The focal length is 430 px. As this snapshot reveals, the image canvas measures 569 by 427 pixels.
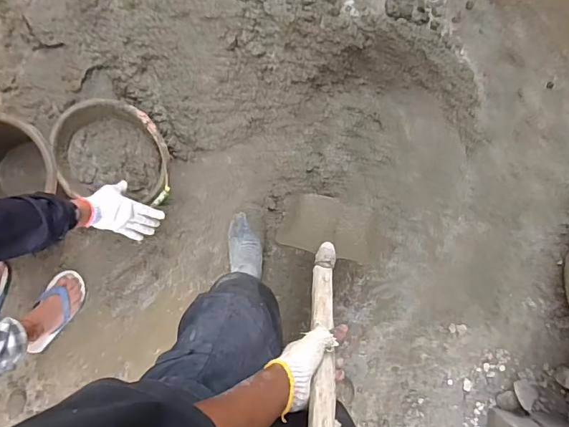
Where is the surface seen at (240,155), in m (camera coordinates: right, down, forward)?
(-0.119, -0.165, 1.326)

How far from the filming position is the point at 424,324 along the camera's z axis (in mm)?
1227

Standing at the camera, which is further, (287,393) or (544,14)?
(544,14)

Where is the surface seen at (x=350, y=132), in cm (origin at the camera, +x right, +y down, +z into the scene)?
(20.1, -23.2, 128.9)

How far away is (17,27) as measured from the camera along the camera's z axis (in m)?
1.398

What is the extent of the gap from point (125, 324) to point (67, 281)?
0.200 meters

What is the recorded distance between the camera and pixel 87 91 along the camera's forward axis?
134.6 cm

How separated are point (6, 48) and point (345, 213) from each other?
3.554ft

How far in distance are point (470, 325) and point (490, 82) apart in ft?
2.441

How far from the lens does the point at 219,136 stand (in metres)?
1.321

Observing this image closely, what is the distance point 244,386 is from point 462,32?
4.210ft

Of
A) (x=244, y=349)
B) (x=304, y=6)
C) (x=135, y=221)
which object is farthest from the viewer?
(x=304, y=6)

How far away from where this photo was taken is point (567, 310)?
1.132 metres

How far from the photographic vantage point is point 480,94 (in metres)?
1.269

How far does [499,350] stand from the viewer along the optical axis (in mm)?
1186

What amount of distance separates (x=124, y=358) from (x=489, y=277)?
108.9cm

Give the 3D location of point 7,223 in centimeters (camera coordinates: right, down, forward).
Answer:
(-45.8, 2.3, 80.5)

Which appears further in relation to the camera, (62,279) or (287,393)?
(62,279)

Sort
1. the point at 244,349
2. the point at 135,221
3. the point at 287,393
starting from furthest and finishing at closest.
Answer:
the point at 135,221, the point at 244,349, the point at 287,393

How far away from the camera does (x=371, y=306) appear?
1.269 m

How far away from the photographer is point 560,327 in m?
1.161

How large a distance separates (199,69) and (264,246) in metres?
0.520

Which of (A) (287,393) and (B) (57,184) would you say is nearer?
(A) (287,393)
